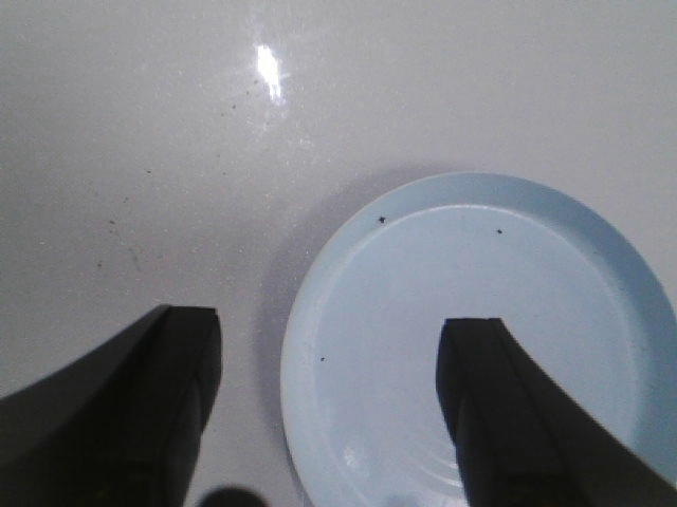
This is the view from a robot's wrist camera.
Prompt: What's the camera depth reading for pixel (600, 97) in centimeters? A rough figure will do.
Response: 28

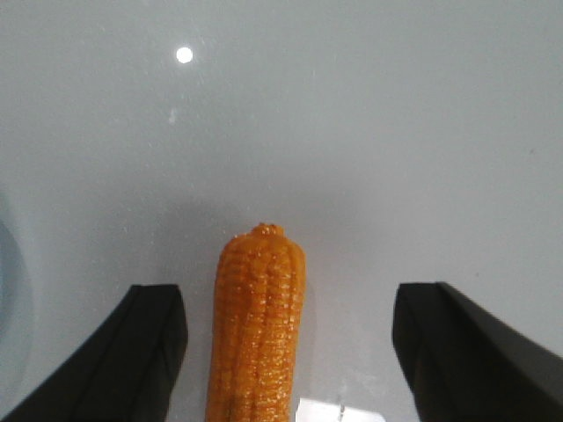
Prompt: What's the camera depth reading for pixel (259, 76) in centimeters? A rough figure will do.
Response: 27

